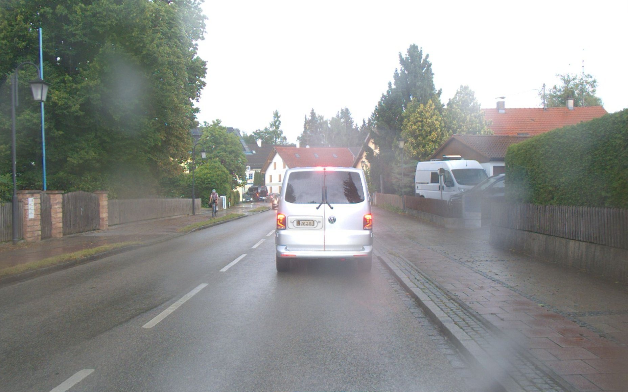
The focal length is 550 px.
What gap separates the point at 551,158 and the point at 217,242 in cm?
1010

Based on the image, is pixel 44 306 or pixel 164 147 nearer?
pixel 44 306

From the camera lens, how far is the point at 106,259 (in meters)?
12.6

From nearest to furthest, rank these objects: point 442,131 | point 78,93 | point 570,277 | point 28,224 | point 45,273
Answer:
point 570,277
point 45,273
point 28,224
point 78,93
point 442,131

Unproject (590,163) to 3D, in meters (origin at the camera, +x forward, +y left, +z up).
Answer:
(9.26, -4.71, 0.52)

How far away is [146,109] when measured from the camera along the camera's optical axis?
25417 millimetres

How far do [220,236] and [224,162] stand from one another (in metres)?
44.0

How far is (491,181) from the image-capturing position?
2186cm

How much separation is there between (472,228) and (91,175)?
48.0 ft

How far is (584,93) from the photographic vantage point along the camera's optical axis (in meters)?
76.1

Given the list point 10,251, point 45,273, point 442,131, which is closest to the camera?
point 45,273

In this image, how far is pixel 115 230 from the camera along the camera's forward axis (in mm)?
21591

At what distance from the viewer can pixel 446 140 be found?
34018mm

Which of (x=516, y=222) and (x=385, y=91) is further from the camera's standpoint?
(x=385, y=91)

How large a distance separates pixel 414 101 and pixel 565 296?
101 feet

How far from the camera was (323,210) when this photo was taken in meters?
9.81

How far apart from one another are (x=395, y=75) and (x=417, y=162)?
29.6 feet

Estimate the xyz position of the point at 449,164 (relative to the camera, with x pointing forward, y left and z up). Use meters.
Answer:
(26.09, -6.51, 1.42)

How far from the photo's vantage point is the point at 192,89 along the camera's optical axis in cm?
3289

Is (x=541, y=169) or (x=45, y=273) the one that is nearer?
(x=45, y=273)

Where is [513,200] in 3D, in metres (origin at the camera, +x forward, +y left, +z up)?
(13.56, -4.98, -0.11)

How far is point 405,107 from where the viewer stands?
40.0 metres

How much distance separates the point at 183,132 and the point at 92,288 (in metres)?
19.3
